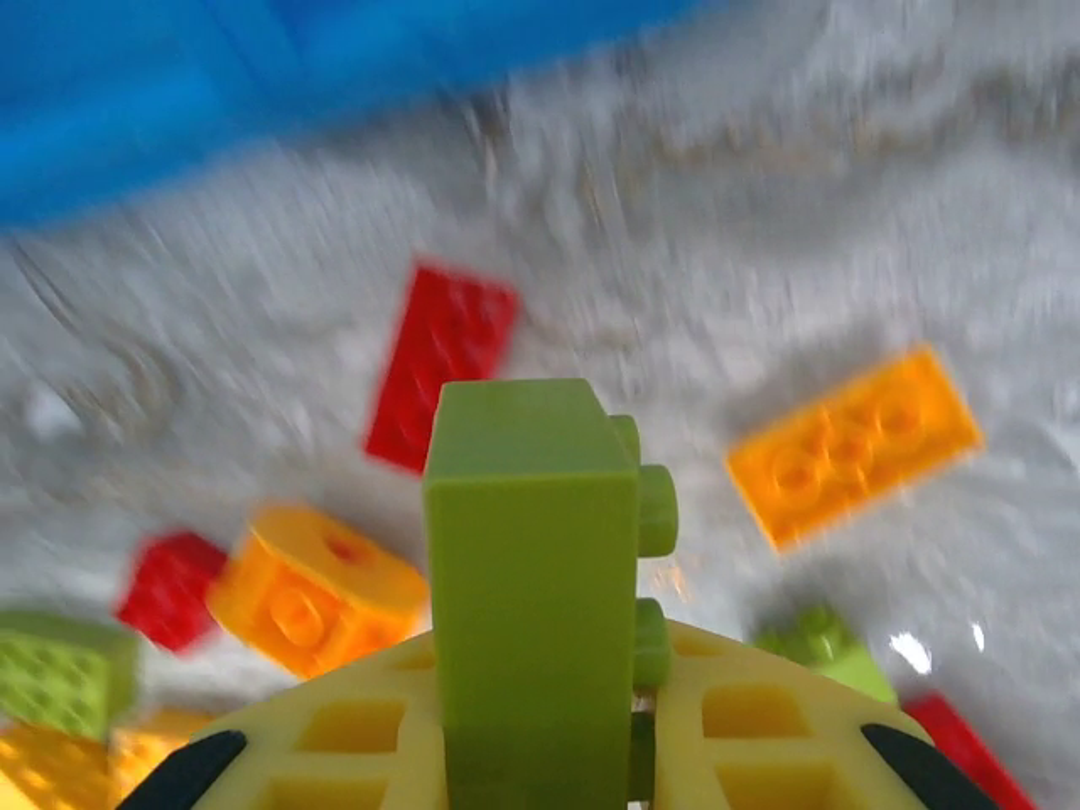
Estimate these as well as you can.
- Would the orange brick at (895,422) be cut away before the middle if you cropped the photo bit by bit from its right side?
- yes
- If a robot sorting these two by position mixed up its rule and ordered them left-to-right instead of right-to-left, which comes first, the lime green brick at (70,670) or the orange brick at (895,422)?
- the lime green brick
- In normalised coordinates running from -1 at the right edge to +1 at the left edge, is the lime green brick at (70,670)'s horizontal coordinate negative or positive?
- positive
